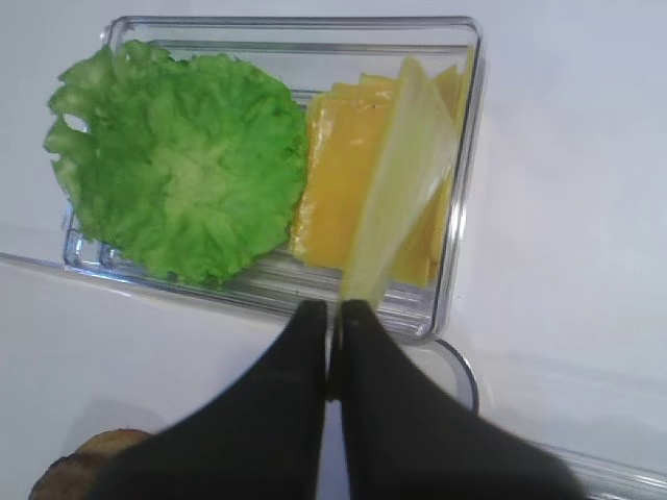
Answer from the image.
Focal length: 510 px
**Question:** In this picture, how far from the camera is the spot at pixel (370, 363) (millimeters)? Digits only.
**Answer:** 87

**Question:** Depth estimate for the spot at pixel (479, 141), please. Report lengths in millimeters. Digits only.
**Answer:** 270

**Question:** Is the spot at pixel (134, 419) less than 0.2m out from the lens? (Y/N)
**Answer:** N

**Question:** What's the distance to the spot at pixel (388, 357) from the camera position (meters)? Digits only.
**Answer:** 0.089

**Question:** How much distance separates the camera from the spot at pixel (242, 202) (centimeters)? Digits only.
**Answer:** 26.8

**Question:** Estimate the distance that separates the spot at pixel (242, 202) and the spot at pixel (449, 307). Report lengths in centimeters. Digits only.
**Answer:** 12.1

